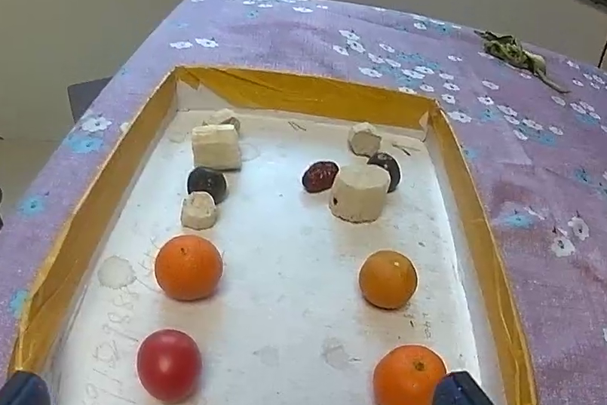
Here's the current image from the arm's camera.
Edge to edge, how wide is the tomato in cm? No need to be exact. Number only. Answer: 3
